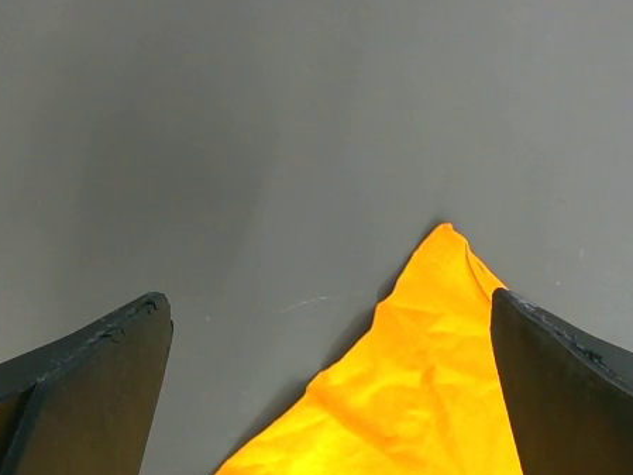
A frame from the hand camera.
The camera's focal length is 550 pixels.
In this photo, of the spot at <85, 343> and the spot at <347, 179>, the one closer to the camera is the spot at <85, 343>.
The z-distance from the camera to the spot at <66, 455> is 9cm.
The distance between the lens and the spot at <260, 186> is 25cm.
